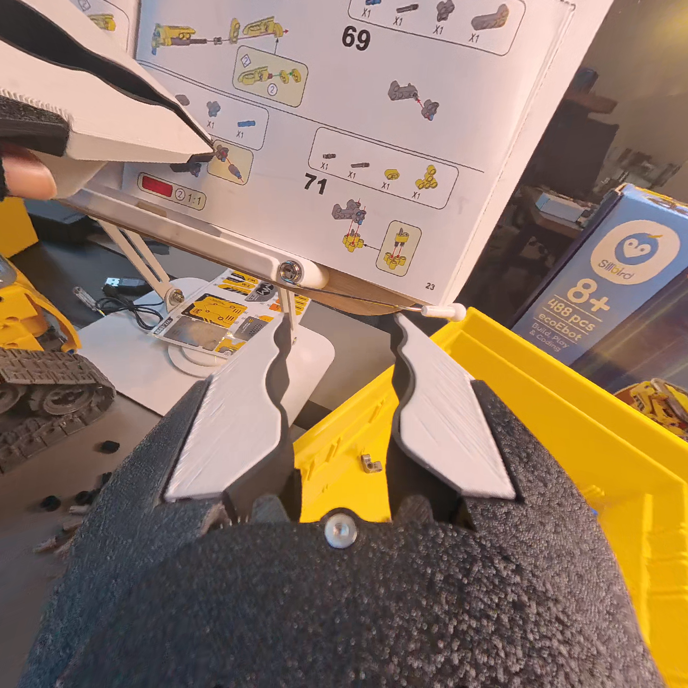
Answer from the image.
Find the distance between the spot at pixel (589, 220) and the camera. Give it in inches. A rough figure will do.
9
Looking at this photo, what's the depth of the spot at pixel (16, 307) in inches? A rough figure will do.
7
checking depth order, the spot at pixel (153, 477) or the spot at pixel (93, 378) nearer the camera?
spot at pixel (153, 477)
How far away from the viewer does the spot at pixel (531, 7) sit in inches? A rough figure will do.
5
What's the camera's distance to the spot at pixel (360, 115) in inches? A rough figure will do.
5
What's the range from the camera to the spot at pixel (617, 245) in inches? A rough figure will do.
8
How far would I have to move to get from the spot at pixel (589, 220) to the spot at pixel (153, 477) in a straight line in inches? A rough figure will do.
12
